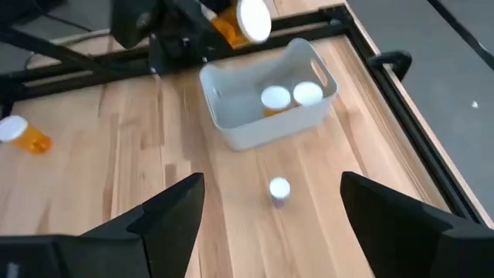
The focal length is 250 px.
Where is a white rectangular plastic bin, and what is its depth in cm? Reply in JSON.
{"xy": [232, 87], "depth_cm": 45.3}
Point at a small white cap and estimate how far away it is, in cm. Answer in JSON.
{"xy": [12, 123], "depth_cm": 40.4}
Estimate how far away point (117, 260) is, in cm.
4.9
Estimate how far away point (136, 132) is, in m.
0.46
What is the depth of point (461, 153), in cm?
123.8
